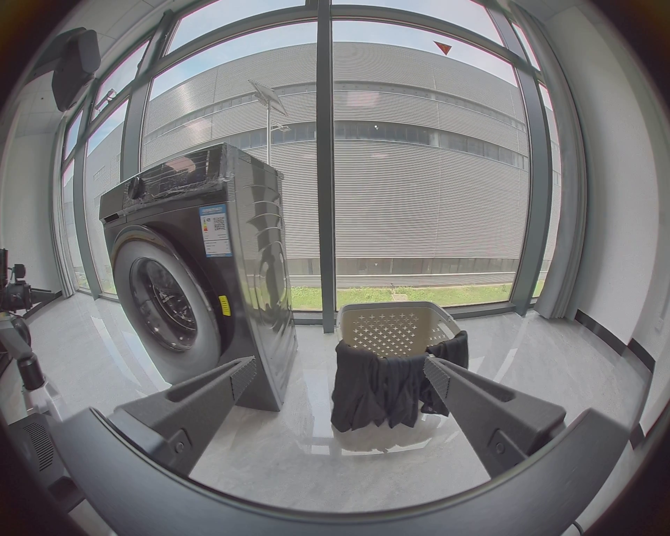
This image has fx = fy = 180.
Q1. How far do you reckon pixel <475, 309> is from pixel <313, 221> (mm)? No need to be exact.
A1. approx. 1250 millimeters

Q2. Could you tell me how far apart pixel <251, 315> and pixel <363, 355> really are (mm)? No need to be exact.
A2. approx. 289 millimeters

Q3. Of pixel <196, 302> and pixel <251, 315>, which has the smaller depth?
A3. pixel <196, 302>

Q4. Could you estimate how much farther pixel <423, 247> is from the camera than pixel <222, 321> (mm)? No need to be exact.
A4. approx. 615 millimeters

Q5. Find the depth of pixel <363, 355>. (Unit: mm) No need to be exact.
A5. approx. 411 millimeters

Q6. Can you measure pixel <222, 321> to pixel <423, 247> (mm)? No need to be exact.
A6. approx. 1040 millimeters

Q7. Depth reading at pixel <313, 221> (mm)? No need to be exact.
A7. approx. 960 millimeters

